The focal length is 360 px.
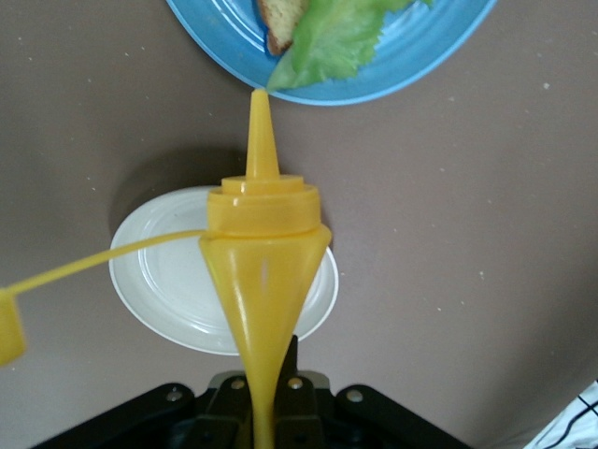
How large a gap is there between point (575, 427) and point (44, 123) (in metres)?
0.740

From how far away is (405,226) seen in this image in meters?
0.317

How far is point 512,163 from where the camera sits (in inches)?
11.11

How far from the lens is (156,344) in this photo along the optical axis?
409 millimetres

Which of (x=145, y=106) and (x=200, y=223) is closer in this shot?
(x=145, y=106)

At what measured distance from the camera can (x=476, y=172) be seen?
11.29 inches

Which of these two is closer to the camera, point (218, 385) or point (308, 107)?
point (218, 385)

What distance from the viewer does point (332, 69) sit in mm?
222

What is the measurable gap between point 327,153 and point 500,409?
1.493 feet

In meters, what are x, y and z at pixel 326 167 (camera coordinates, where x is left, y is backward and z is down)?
(-0.020, -0.283, -0.045)

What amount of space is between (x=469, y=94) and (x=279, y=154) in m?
0.142

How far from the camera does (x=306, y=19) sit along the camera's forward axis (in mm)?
200

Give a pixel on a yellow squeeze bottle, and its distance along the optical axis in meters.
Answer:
(263, 282), 0.111 meters

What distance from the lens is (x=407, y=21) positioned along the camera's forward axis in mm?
218

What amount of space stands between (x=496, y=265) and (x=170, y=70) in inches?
12.80

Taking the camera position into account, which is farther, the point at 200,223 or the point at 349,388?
the point at 200,223

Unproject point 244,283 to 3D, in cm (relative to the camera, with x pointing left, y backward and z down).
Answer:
(1.7, -11.0, 1.8)

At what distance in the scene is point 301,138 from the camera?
26.9cm
